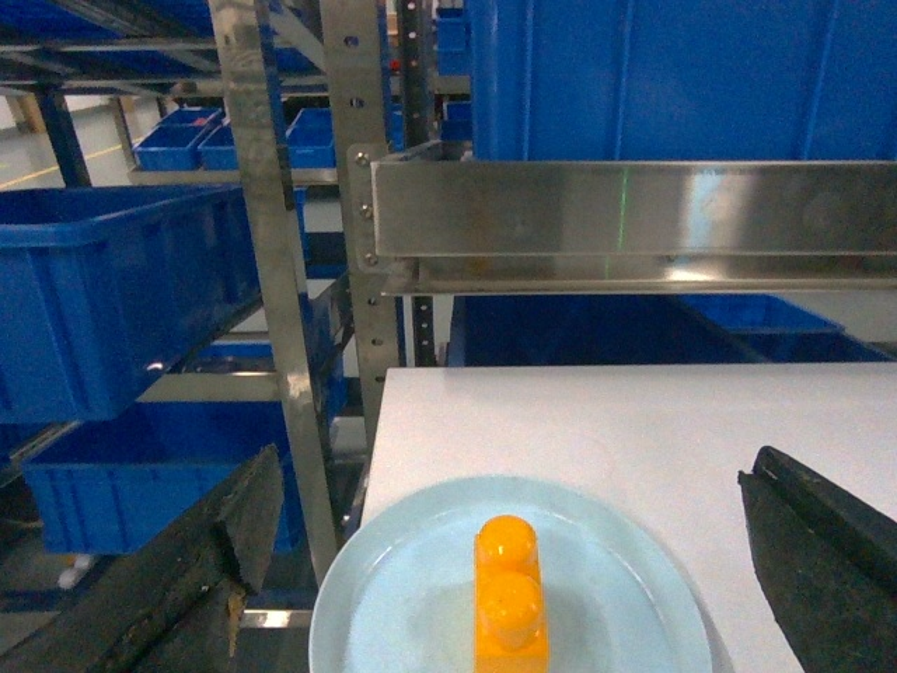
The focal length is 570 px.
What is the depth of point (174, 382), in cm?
62.6
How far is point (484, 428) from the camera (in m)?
0.42
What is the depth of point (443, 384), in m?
0.47
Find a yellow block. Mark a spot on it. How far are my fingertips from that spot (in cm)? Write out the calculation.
Where the fingertips would meet: at (505, 481), depth: about 10.0 cm
Yellow block: at (512, 617), depth: about 22.6 cm
Ahead = object depth - fingertip depth = 22.6 - 10.0 = 12.6 cm
Right of the fingertips: about 1.4 cm
Down from the fingertips: about 8.3 cm
Straight-line distance = sqrt(ahead^2 + right^2 + down^2) = sqrt(12.6^2 + 1.4^2 + 8.3^2) = 15.2 cm
